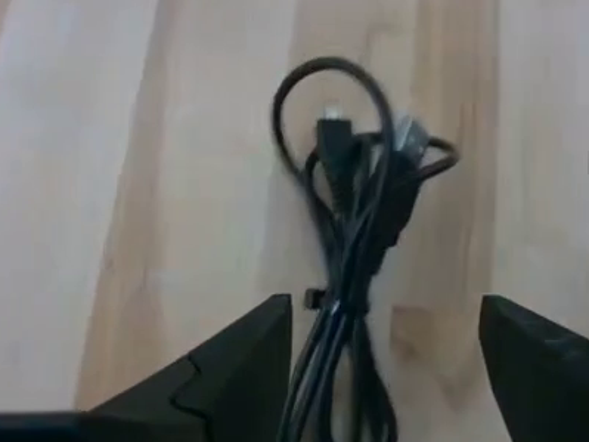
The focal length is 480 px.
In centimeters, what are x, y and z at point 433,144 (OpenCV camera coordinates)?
(5.0, -2.8, 16.8)

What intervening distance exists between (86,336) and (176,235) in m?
0.04

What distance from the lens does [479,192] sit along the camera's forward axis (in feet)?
0.57

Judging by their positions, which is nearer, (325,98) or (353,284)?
(353,284)

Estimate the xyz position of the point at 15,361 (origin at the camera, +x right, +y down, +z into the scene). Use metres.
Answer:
(-0.081, 0.041, 0.147)

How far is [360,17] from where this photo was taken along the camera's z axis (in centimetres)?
18.1

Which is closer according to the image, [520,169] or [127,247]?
[127,247]

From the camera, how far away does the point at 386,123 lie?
0.15 m

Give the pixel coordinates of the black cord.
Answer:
[356, 257]

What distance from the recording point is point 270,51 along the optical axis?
174 millimetres

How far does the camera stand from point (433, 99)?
0.584ft

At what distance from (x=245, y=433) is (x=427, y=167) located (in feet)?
0.37

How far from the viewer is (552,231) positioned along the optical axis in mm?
173

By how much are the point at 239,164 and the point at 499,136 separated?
99 mm

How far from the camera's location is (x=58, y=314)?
0.15 metres

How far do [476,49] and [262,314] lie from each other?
0.15 metres

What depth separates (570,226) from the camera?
0.572 feet
